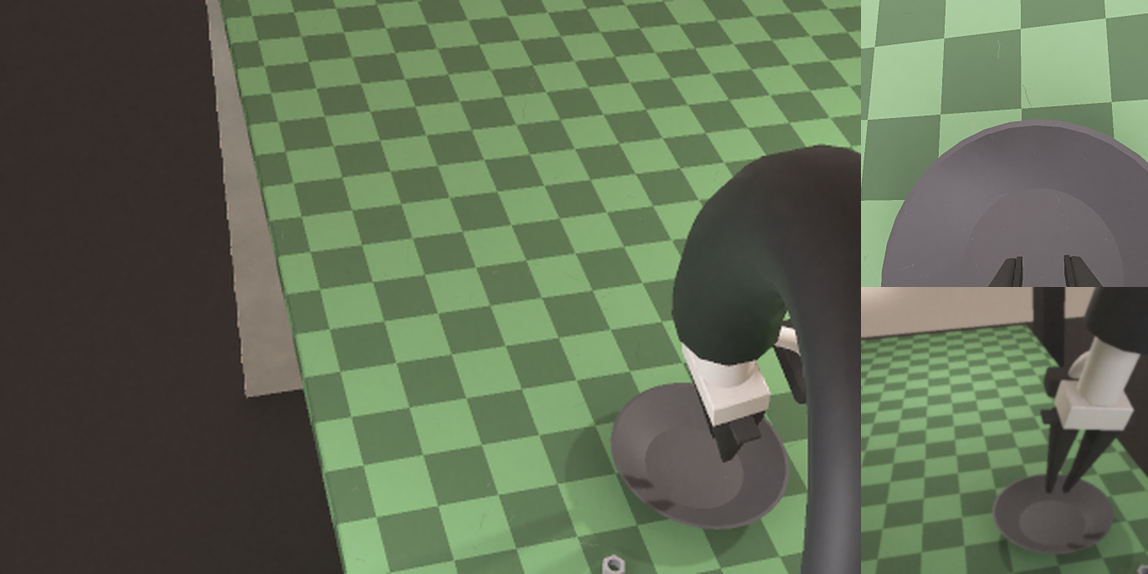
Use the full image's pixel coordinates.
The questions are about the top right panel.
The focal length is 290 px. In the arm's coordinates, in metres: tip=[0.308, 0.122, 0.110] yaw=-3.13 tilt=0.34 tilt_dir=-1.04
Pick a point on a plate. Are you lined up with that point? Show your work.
Plate: pixel (1043, 214)
Going straight down, the gripper lands at: (1055, 247)
Gap right in the picture ≈ -0.005 m
Gap up in the picture ≈ 0.016 m
Picture right, in the arm's axes = (cos(yaw), sin(yaw)) = (cos(-3.13), sin(-3.13)) = (-1.000, -0.012)
Picture up, in the arm's axes = (-sin(yaw), cos(yaw)) = (0.012, -1.000)
Move = gap right × picture right + gap up × picture up = -0.005 × (-1.000, -0.012) + 0.016 × (0.012, -1.000) = (0.005, -0.016) m
Goal = tip + move = (0.308, 0.122) + (0.005, -0.016) = (0.313, 0.106) m
Distance to move = √(0.005² + (-0.016)²) = 0.017 m
Lined up (within 0.02 m)? 0.017 < 0.02, so yes
